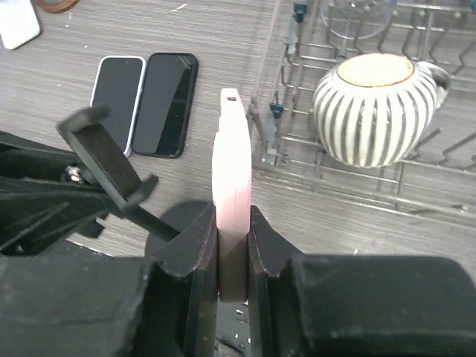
how big is the phone @ column 171, row 76 lengthwise
Answer:
Approx. 14.9 centimetres
How wide is the striped mug, so I know how far to open the claw?
Answer:
Approx. 9.5 centimetres
Of the striped mug and the rack, which one is farther from the camera?
Answer:
The rack
